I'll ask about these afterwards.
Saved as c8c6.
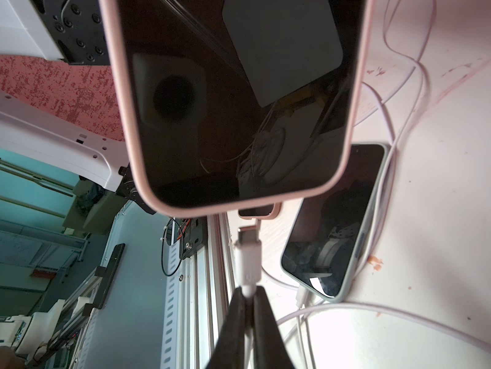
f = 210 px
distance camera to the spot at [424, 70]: 8.3 inches
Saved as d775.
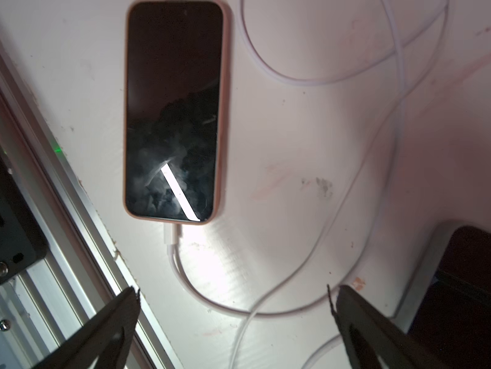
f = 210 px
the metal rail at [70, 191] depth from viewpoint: 6.5 inches
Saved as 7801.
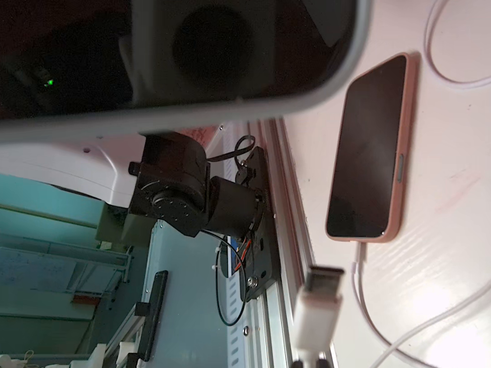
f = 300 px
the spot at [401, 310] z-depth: 7.1 inches
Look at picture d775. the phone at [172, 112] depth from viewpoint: 5.7 inches
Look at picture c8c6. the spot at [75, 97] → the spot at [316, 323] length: 28.1 inches
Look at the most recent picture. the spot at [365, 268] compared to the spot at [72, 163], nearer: the spot at [365, 268]
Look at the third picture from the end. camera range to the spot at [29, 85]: 20.3 inches
